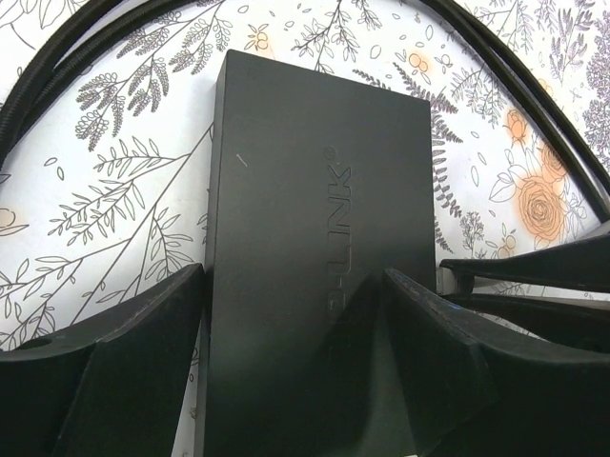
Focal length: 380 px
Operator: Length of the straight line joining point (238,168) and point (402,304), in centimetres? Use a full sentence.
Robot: Between point (238,168) and point (402,304), the distance is 7.5 cm.
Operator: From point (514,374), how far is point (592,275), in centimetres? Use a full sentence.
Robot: The actual distance between point (514,374) and point (592,275) is close to 9.0 cm.
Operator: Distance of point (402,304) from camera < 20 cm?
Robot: yep
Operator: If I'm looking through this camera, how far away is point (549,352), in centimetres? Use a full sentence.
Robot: The depth of point (549,352) is 6.7 cm.
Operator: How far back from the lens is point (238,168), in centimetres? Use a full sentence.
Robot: Relative to the camera, point (238,168) sits at a depth of 13.9 cm.
